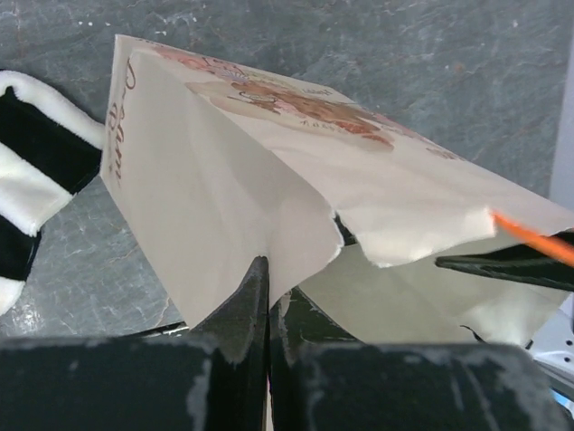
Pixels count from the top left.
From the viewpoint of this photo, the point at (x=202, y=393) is 3 centimetres away.
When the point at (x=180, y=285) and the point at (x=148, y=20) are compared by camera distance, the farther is the point at (x=148, y=20).
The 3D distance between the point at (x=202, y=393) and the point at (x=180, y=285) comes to 17 centimetres.
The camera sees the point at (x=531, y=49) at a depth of 59 centimetres.
